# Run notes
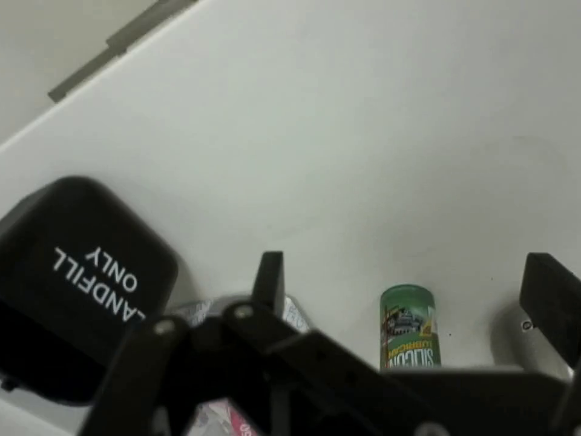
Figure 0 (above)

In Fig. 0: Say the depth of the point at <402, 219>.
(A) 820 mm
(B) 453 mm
(B)
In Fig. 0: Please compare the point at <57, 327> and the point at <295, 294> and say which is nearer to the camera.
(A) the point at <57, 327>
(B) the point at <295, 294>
(A)
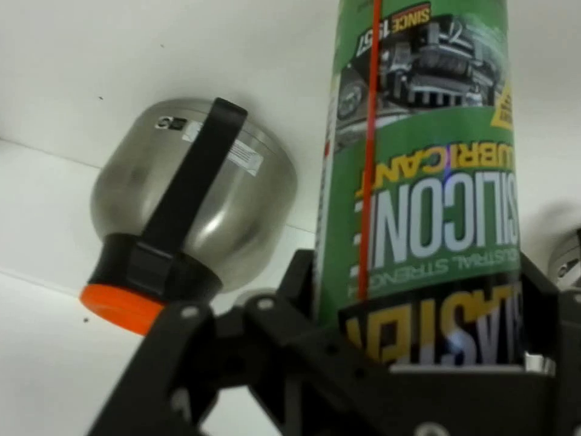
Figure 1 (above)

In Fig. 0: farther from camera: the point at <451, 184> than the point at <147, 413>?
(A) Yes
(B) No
(A)
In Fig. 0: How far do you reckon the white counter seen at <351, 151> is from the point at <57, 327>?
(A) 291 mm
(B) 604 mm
(A)
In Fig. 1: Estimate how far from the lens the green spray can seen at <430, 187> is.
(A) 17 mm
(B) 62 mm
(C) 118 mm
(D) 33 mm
(C)
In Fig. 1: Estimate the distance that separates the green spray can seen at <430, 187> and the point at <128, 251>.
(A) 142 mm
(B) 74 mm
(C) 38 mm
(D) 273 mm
(D)
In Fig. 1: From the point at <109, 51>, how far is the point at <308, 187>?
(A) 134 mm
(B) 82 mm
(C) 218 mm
(C)
